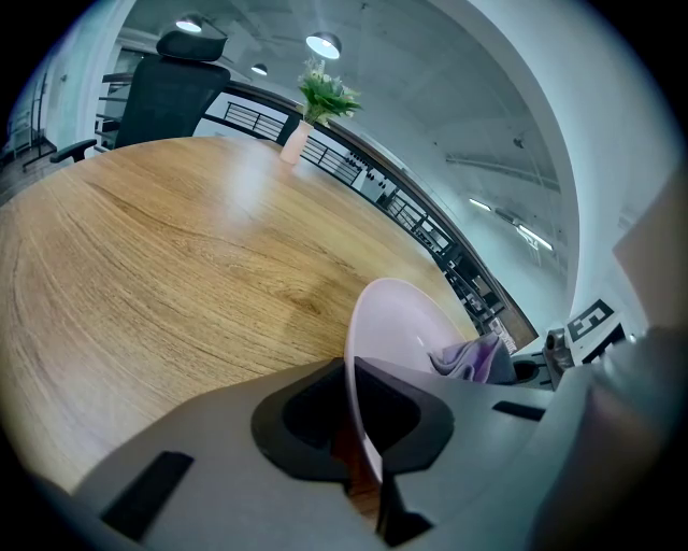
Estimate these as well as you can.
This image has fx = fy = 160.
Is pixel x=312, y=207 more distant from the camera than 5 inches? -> yes
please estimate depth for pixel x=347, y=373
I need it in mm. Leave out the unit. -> 95
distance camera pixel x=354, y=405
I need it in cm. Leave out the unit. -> 9.0
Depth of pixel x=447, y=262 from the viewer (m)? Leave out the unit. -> 1.070
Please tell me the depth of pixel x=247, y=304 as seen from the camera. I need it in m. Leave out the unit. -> 0.106
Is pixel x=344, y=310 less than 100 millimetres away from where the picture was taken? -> no
